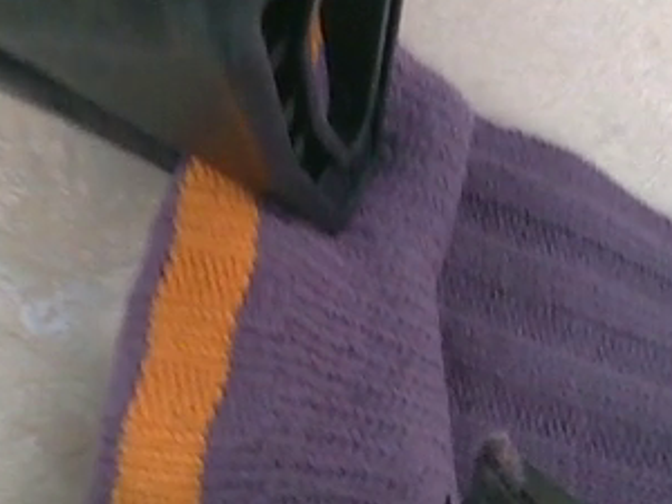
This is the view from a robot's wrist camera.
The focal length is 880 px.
The surface at x=534, y=1 appears at a camera distance of 16 centimeters.
From the camera's viewpoint, the closer of the surface at x=641, y=476 and the surface at x=348, y=278 is the surface at x=348, y=278.
The image puts the surface at x=614, y=79 at a depth of 16 centimeters.
The surface at x=507, y=57 appears at a camera distance of 16 centimeters.
Measured from the camera, the surface at x=473, y=408 is 14 centimeters away.
